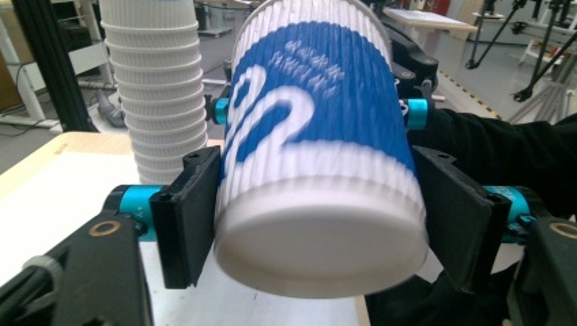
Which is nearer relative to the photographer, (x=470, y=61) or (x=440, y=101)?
(x=470, y=61)

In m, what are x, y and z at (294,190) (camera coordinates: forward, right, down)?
(0.073, 0.001, 0.007)

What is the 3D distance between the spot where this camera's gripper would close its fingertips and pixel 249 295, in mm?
267

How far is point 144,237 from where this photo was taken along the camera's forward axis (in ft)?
0.27

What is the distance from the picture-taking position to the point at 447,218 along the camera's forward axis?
8.5 cm

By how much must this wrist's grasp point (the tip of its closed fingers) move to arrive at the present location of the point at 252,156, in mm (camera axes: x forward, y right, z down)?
(-30, -20, -9)

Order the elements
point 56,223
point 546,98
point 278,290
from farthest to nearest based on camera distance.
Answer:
point 546,98 > point 56,223 > point 278,290

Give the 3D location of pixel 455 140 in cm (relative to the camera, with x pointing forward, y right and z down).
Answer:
(34.6, 19.6, -2.6)

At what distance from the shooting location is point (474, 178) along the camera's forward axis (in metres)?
0.37

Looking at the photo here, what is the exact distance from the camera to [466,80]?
3201 mm

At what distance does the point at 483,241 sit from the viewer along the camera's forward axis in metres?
0.07

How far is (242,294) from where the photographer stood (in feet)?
1.09

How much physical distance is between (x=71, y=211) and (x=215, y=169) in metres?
0.44

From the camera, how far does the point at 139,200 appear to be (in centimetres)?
8.0

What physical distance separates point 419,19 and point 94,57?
253.4 cm

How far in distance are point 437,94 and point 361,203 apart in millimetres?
3230

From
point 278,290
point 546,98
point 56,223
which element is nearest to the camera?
point 278,290

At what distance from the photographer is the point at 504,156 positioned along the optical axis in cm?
36.4

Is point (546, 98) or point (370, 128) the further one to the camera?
point (546, 98)

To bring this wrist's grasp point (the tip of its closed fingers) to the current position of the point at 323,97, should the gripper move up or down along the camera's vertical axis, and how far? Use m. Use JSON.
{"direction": "up", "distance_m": 0.027}

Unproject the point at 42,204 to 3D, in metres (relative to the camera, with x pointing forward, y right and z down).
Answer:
(0.434, -0.364, 0.062)

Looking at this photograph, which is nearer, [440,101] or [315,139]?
[315,139]

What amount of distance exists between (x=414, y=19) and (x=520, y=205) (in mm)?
2742

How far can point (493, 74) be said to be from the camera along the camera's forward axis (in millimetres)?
3416

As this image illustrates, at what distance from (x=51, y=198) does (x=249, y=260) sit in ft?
1.64

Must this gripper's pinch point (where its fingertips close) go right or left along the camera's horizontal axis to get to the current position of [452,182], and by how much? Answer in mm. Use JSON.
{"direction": "right", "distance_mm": 37}

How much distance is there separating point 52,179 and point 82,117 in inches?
37.49
